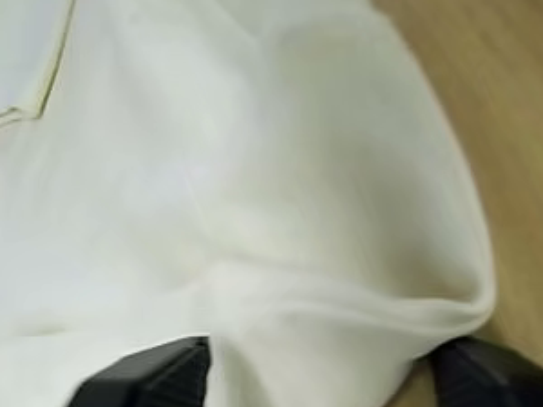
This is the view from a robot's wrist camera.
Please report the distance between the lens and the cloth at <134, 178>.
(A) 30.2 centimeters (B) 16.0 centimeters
(B)
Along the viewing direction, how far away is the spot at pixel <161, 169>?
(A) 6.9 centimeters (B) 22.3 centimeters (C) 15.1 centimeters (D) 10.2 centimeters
(C)
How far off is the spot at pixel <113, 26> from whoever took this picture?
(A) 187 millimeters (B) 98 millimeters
(A)
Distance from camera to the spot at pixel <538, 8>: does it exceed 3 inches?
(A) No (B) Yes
(B)
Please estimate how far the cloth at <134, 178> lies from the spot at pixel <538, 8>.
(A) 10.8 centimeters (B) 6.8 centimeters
(A)
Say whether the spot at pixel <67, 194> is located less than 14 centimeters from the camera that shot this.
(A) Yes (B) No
(B)
